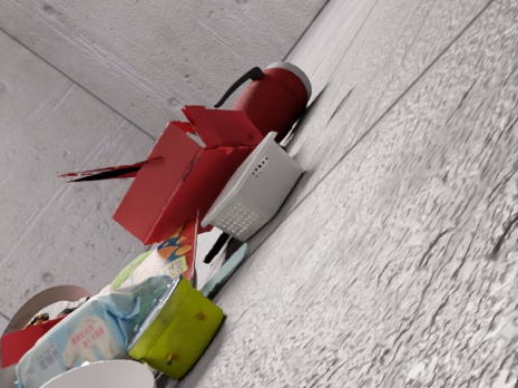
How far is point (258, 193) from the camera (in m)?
1.024
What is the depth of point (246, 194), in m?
1.290
